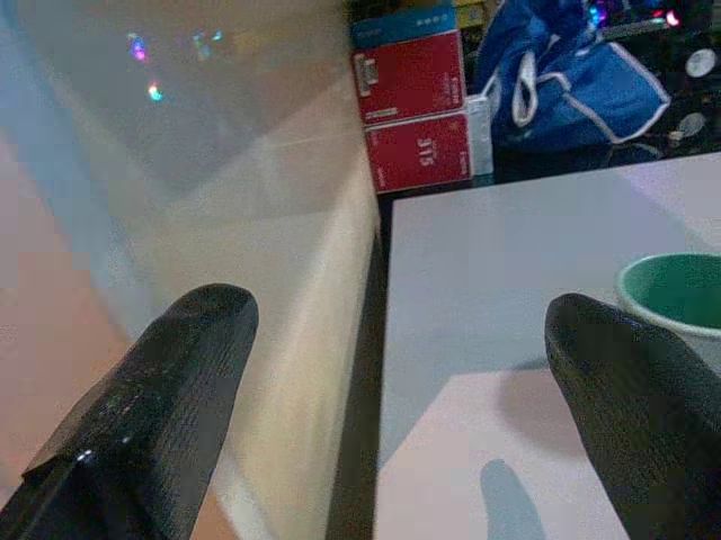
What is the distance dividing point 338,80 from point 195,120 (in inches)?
15.08

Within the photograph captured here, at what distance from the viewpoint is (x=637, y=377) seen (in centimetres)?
7.1

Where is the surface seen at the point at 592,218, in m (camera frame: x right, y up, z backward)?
(0.252, 0.056, -0.506)

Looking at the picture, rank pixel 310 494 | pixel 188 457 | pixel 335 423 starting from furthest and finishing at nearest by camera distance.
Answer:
pixel 335 423
pixel 310 494
pixel 188 457

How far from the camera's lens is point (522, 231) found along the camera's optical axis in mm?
512

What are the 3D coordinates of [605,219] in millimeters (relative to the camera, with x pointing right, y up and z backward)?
(262, 54, -497)

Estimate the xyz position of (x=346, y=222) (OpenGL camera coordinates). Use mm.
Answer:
(-19, 50, -485)

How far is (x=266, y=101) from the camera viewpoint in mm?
297

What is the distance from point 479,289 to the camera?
42.6 centimetres

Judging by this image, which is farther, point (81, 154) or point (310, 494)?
point (310, 494)

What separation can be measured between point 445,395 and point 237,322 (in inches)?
10.02

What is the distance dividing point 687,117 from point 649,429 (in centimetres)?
102.2

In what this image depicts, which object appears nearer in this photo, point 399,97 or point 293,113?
point 293,113

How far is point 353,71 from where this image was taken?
0.647 meters

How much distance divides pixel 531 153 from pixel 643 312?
1.845 feet

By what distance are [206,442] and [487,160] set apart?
0.686 m

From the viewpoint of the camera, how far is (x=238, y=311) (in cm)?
9.1

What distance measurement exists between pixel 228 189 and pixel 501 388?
219mm

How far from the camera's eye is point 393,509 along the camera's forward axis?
0.826 ft

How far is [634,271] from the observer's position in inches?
10.83

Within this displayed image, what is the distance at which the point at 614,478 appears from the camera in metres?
0.078

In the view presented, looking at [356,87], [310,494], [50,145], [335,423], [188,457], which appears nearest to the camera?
[188,457]

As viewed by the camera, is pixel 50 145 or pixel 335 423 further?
pixel 335 423
